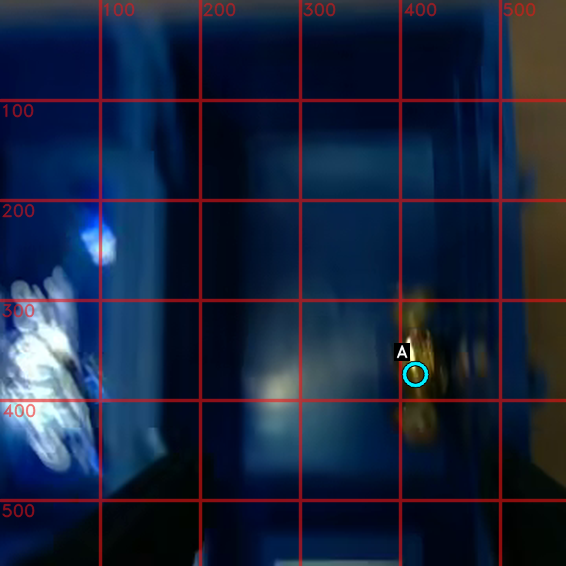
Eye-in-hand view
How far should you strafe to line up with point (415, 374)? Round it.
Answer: The sideways correction needed to align the end effector with point (415, 374) is 2 centimetres right.
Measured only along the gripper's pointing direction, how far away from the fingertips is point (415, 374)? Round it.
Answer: The approach depth from the fingertips to point (415, 374) is about 8 centimetres.
